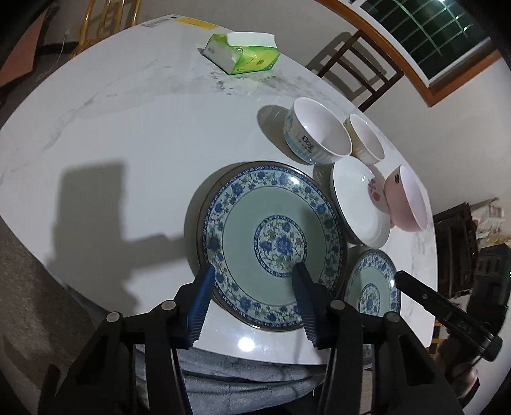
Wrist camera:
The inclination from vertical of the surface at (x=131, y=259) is 90 deg.
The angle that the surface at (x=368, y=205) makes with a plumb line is 77 deg.
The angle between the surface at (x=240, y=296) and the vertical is 63 deg.
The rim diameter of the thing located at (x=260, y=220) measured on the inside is 17.9 cm.
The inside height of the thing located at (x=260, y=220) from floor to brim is 1.6 cm.
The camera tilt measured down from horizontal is 57 deg.
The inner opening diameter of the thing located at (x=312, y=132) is 10.9 cm.
